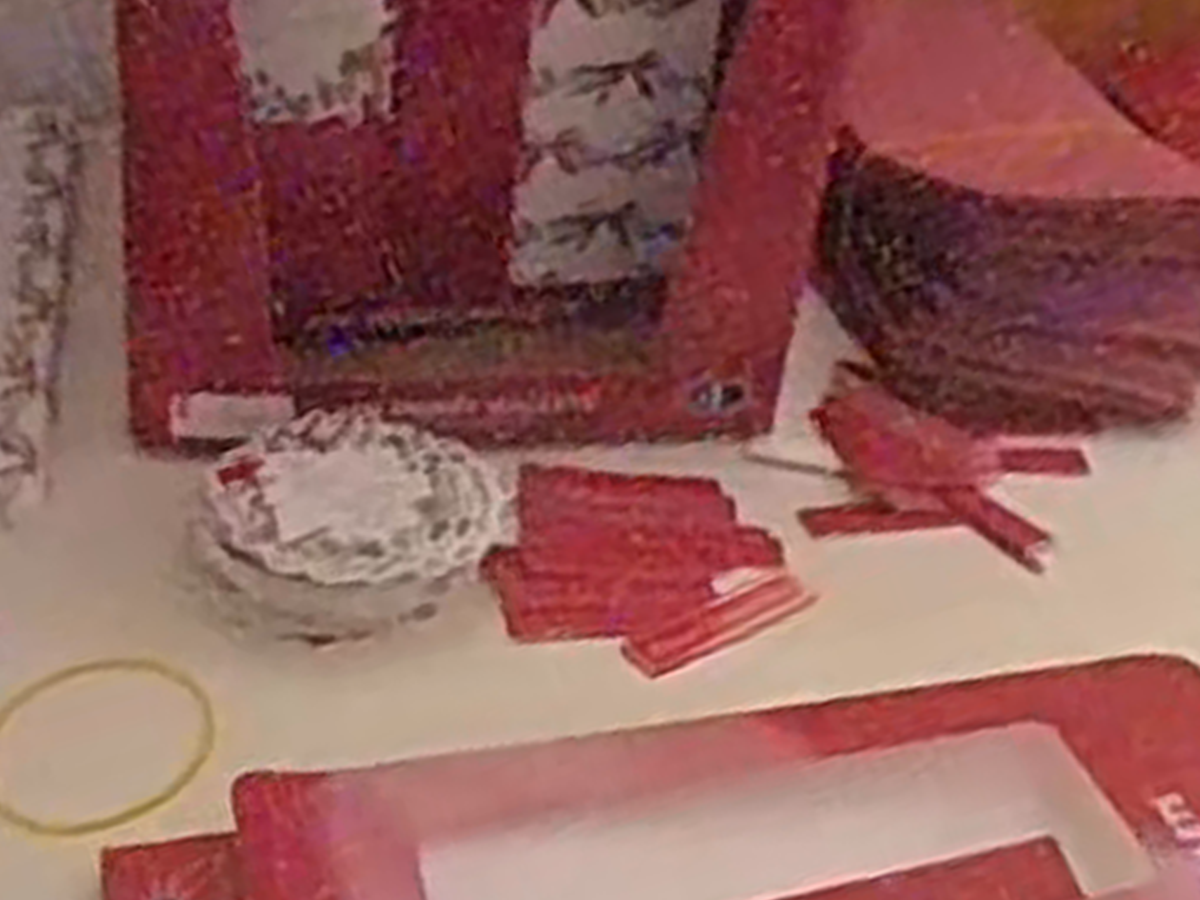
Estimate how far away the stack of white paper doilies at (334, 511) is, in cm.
52.1
